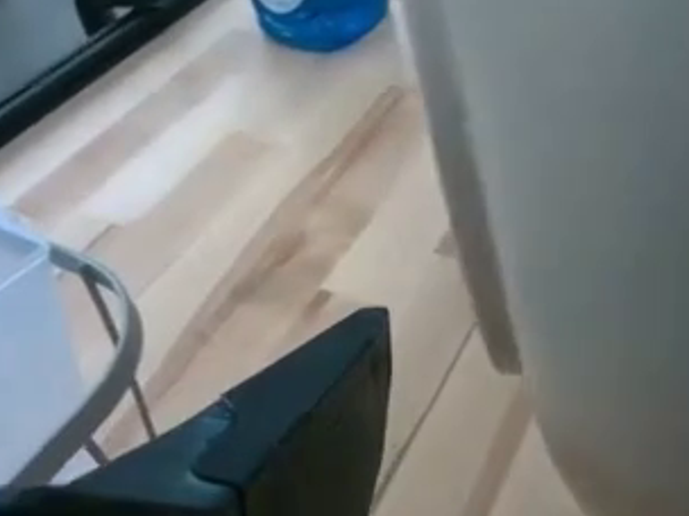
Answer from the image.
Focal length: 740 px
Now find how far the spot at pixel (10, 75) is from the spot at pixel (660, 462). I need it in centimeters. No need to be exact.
255 cm.

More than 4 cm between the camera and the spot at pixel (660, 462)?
Yep.

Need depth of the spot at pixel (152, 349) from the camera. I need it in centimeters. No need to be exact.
39 cm.

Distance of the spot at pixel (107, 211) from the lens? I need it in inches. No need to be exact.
19 in.

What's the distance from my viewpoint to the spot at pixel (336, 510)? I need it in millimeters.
83 mm.

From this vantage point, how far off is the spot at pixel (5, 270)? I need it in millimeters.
254 mm.

